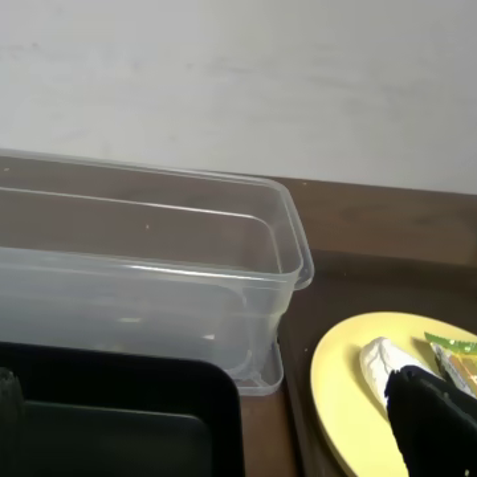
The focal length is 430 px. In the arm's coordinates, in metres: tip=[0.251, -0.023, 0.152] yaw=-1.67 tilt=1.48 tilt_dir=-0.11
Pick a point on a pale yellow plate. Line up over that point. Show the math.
Pale yellow plate: at (351, 412)
Going straight down, the gripper lands: below the image
Error right in the image: about 0.123 m
Error up in the image: about 0.121 m
Image right, in the arm's axes = (cos(yaw), sin(yaw)) = (cos(-1.67), sin(-1.67)) = (-0.099, -0.995)
Image up, in the arm's axes = (-sin(yaw), cos(yaw)) = (0.995, -0.099)
Move = error right * image right + error up * image up = 0.123 * (-0.099, -0.995) + 0.121 * (0.995, -0.099) = (0.108, -0.134) m
New position = tip + move = (0.251, -0.023) + (0.108, -0.134) = (0.359, -0.157) m
Distance to move = sqrt(0.108^2 + (-0.134)^2) = 0.172 m
Lined up to begin with (within 0.02 m)? 0.172 >= 0.02, so no
